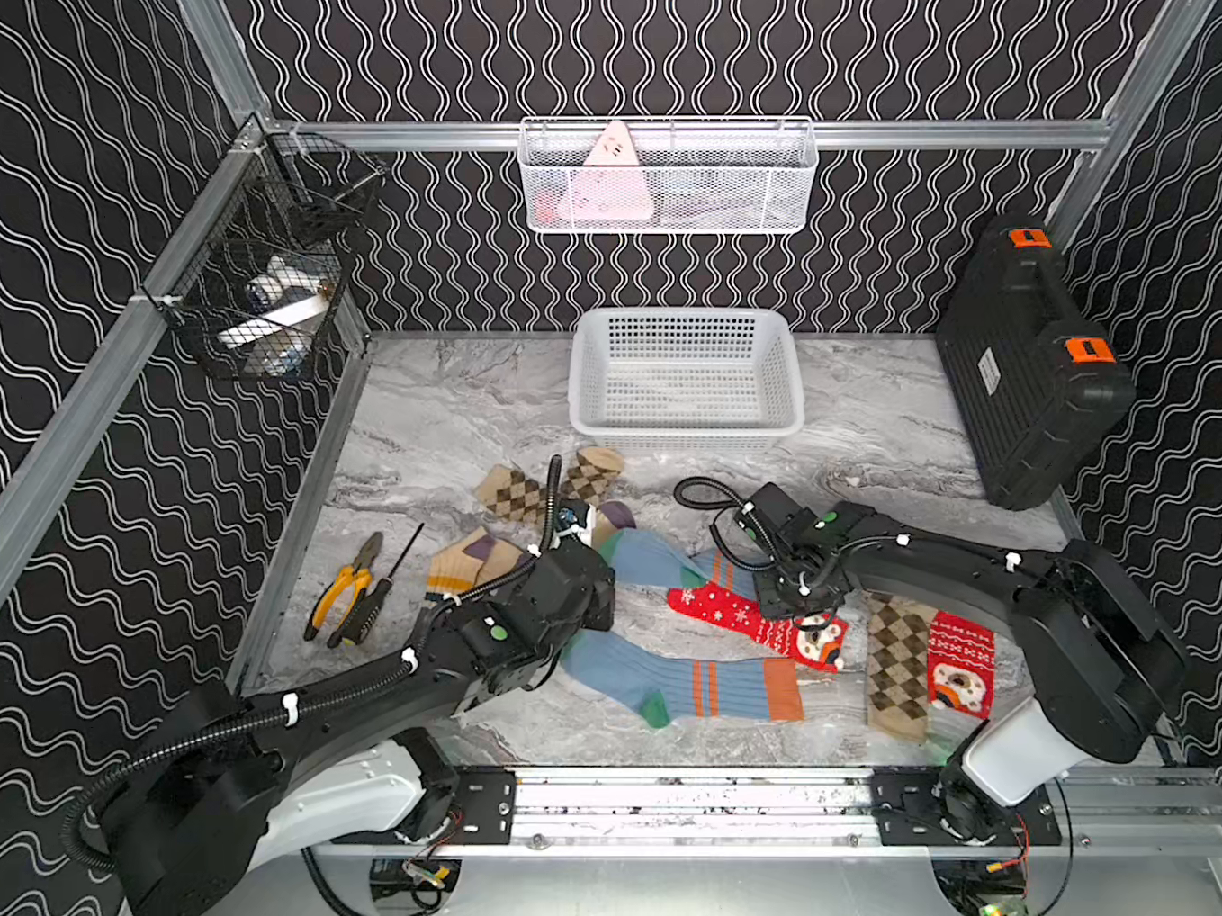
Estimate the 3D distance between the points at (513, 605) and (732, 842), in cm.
38.6
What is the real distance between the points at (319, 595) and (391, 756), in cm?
34.6
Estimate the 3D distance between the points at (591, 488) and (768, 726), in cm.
40.2
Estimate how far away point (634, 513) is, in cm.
100.1
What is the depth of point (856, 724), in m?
0.83
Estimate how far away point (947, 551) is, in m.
0.56
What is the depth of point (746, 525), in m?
0.75
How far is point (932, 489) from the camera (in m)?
1.03
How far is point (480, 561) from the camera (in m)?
0.93
